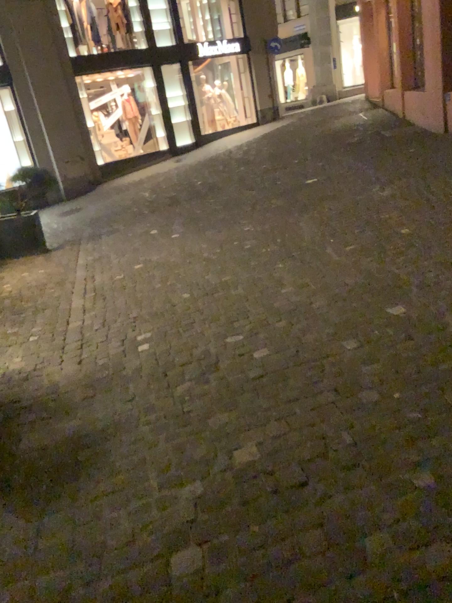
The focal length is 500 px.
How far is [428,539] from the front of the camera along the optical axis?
1.46 meters

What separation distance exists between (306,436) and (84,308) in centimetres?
289

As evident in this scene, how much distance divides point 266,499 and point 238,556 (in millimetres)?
239

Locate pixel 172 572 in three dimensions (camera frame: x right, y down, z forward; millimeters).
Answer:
(-164, 860, 1565)

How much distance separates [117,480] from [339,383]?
3.47 feet

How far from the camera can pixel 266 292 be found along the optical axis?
3.69 meters

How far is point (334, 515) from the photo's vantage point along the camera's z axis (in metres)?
1.62

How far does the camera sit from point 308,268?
3949mm

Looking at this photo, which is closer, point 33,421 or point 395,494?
point 395,494

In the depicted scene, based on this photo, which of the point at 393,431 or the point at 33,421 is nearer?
the point at 393,431

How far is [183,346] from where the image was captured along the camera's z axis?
315 cm

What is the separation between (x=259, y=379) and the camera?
2541 millimetres

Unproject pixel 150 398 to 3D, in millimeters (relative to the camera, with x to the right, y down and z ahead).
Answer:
(-387, 538, 2635)

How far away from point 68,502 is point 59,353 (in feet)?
5.57

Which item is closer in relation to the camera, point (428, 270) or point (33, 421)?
point (33, 421)

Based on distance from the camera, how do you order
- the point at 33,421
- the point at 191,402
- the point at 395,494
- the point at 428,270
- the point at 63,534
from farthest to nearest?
the point at 428,270
the point at 33,421
the point at 191,402
the point at 63,534
the point at 395,494

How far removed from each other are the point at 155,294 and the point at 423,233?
224 cm

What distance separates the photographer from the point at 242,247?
4934 millimetres

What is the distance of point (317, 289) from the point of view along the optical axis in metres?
3.50

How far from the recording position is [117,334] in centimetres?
364

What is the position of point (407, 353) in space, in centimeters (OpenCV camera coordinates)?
(87, 28, 242)

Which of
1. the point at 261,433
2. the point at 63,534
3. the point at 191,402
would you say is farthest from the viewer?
the point at 191,402

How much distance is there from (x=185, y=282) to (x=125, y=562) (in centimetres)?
290
